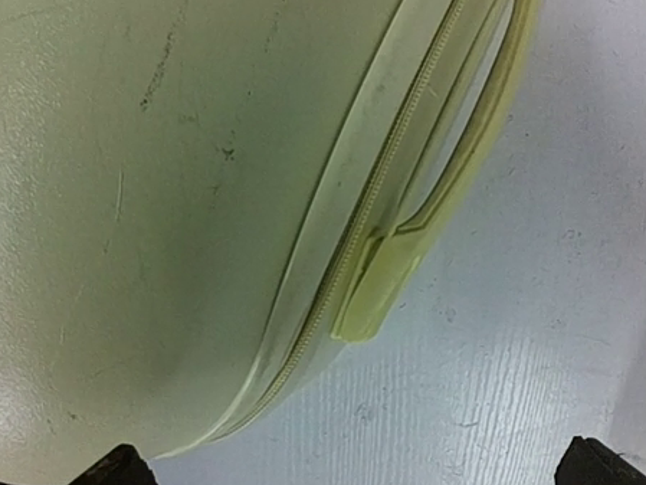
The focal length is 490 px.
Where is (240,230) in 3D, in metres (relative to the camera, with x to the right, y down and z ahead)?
(-0.020, -0.003, 0.121)

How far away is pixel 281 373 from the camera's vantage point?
6.49 inches

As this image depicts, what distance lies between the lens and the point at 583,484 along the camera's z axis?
0.278 ft

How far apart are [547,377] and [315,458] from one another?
15.0 centimetres

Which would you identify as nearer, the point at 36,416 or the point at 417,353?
the point at 36,416

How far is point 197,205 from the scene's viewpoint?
4.24 inches

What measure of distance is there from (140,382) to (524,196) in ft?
0.677

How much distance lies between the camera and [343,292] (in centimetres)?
17.9

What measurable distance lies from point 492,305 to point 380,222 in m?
0.112

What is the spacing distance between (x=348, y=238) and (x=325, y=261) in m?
0.011

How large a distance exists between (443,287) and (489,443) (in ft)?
0.305

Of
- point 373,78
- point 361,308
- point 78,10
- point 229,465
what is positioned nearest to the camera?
point 78,10

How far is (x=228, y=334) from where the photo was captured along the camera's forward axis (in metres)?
0.135

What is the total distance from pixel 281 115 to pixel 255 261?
1.57 inches

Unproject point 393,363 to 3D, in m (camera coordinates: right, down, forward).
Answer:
(0.039, 0.069, 0.273)

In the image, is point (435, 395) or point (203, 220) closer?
point (203, 220)

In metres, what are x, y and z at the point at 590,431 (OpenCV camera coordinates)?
(0.142, 0.103, 0.226)

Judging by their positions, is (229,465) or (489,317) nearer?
(489,317)

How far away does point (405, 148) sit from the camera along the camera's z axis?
161 millimetres

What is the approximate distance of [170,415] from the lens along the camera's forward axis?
130 millimetres

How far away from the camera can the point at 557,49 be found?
0.768ft

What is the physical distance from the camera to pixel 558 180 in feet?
0.772

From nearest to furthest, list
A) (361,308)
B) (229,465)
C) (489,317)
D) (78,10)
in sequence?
(78,10)
(361,308)
(489,317)
(229,465)
